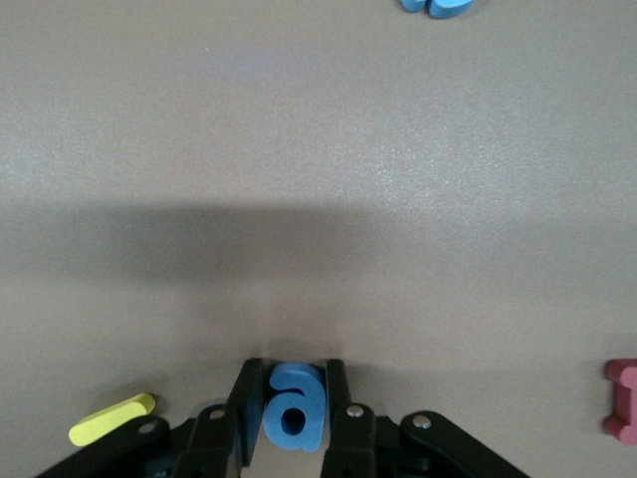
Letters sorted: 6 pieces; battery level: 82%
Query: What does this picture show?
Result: A black robot gripper holds a blue letter "a" above a plain grey surface, with a few other colourful pieces around the edges.
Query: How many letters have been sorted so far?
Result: 6 pieces
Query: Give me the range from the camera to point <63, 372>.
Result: 157 millimeters.
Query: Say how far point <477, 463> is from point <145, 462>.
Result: 85 millimeters.
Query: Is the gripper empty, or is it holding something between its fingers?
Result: It is holding something between its fingers.
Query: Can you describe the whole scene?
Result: A black gripper at the bottom of the view has a blue letter-shaped piece between its fingers, over a plain greyish surface with a soft shadow across it. A yellow bar-shaped piece lies to the left, a dark pink piece shaped like an "I" is at the right edge, and part of another blue piece shows at the top.
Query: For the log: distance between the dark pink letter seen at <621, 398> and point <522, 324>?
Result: 49 millimeters.
